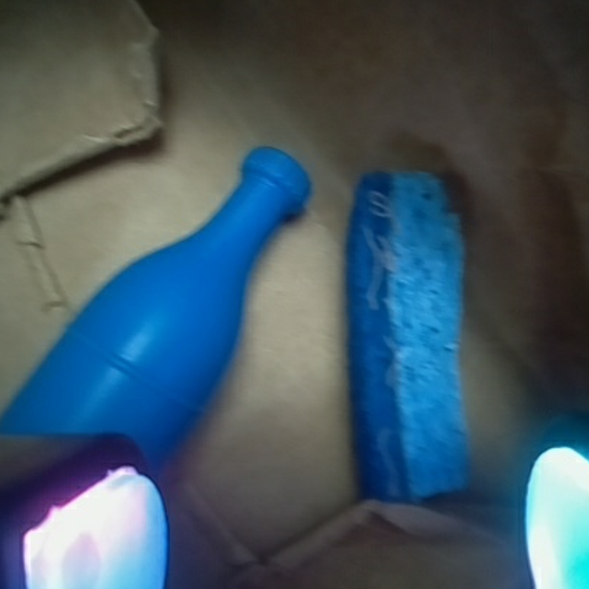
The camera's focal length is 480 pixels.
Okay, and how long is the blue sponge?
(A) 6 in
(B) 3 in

(B)

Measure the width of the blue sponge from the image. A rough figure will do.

1 in

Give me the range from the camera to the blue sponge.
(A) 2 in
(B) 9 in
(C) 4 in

(C)

